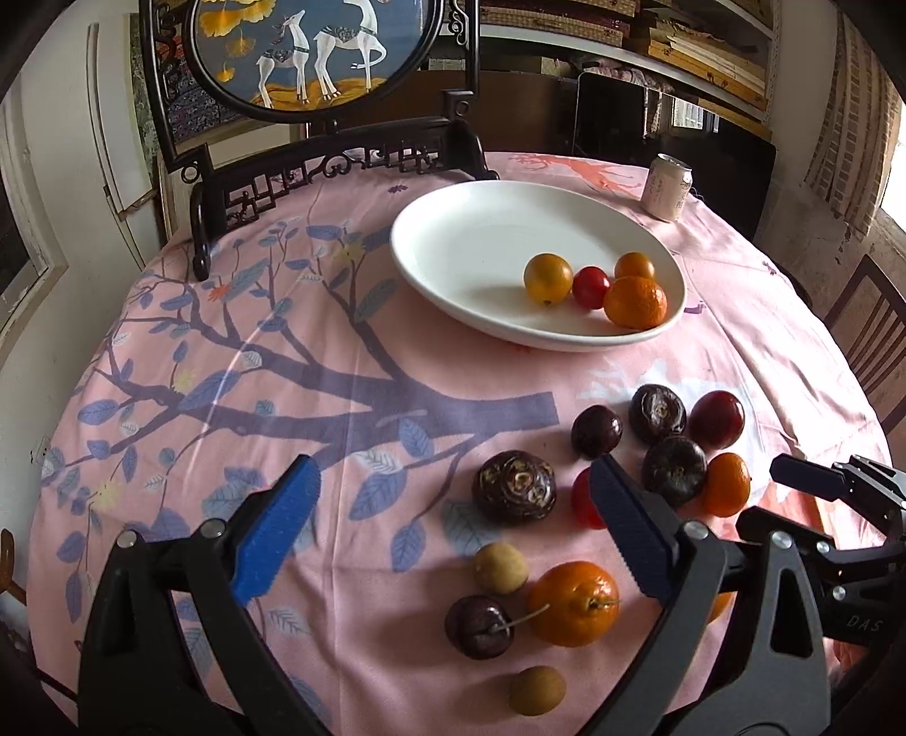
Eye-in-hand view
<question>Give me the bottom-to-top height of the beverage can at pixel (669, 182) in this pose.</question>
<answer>0.084 metres</answer>
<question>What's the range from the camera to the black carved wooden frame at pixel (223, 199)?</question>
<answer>0.314 metres</answer>
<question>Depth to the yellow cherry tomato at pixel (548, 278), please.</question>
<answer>0.231 metres</answer>
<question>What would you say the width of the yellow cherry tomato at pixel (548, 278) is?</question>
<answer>0.035 metres</answer>
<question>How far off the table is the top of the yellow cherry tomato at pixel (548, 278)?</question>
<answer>0.041 metres</answer>
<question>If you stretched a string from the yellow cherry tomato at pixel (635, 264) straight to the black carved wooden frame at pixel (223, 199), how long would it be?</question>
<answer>0.438 metres</answer>
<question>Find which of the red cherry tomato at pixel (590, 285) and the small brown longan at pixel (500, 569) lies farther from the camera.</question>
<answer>the red cherry tomato</answer>
